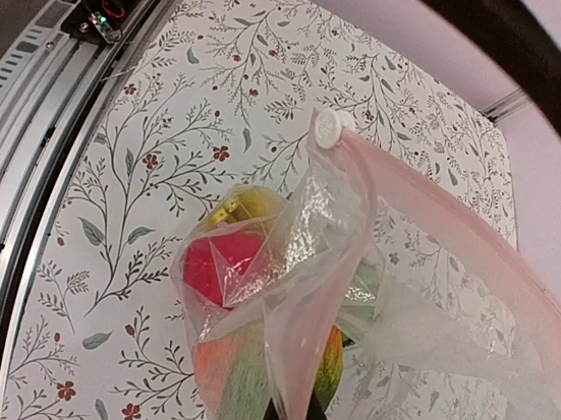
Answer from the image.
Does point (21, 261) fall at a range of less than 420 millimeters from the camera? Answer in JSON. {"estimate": true}
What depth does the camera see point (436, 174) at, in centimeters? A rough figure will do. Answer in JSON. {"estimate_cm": 51}
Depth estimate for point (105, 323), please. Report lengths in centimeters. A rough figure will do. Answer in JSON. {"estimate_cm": 27}
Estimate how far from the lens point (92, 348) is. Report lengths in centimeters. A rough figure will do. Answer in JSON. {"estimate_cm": 26}
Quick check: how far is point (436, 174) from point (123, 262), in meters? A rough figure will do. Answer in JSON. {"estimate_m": 0.46}
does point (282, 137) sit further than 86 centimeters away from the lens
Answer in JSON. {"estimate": false}
